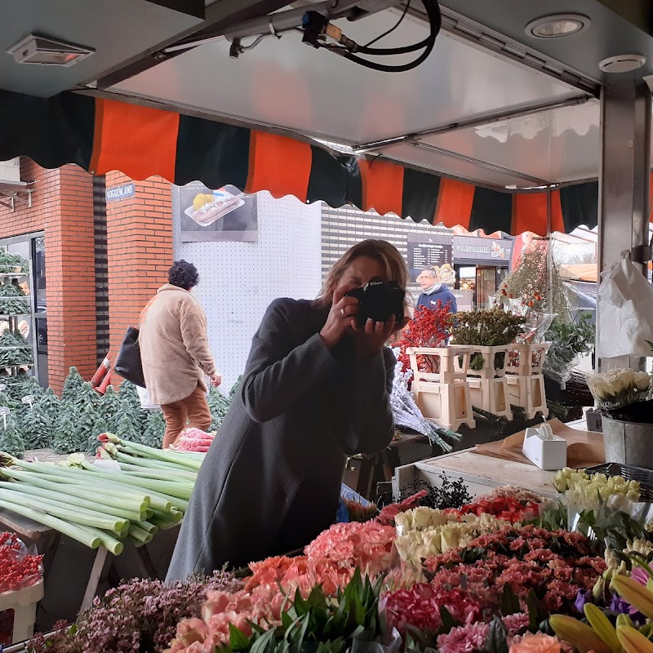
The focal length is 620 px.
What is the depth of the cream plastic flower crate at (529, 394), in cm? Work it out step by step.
Edge pixels: (529, 375), (529, 419)
Real size ~ 27.4 cm
Apparent size = 419 - 375 = 44 px
Depth = focal length * real size / apparent size = 620 * 27.4 / 44 = 386.1 cm
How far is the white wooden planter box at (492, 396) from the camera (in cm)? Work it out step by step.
Edge pixels: (467, 378), (512, 419)
Real size ~ 35.5 cm
Apparent size = sqrt((512 - 467)**2 + (419 - 378)**2) = 61 px
Depth = focal length * real size / apparent size = 620 * 35.5 / 61 = 360.8 cm
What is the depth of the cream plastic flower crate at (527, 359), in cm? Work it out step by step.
Edge pixels: (506, 359), (545, 359)
Real size ~ 23.9 cm
Apparent size = 545 - 506 = 39 px
Depth = focal length * real size / apparent size = 620 * 23.9 / 39 = 379.9 cm
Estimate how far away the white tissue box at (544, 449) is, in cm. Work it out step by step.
Edge pixels: (544, 422), (544, 470)
Real size ~ 16.6 cm
Apparent size = 470 - 422 = 48 px
Depth = focal length * real size / apparent size = 620 * 16.6 / 48 = 214.4 cm
